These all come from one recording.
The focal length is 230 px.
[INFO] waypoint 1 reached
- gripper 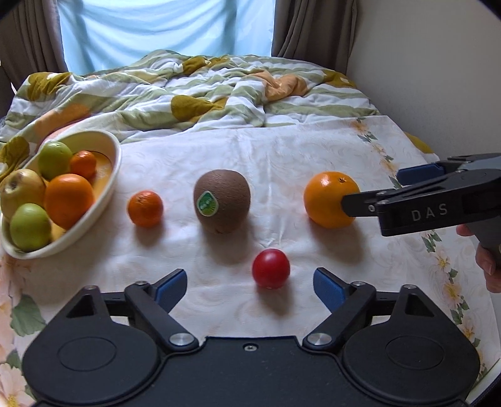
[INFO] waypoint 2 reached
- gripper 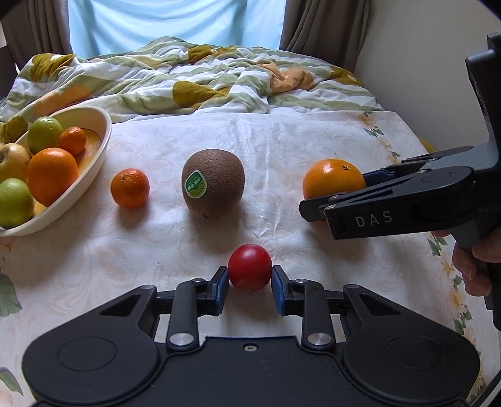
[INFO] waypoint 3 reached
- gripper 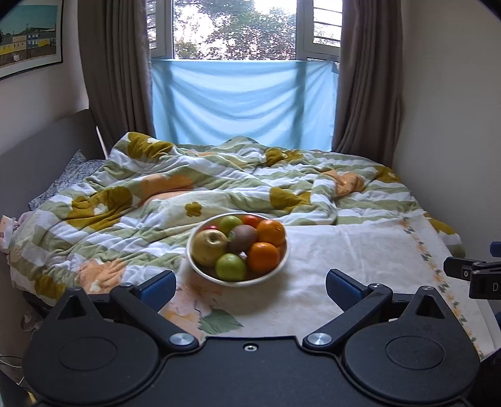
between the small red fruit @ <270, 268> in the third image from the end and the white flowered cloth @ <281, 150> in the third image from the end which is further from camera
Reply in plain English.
The white flowered cloth is the farther one.

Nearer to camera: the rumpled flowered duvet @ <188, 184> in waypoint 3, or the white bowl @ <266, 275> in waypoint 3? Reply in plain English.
The white bowl, by the look of it.

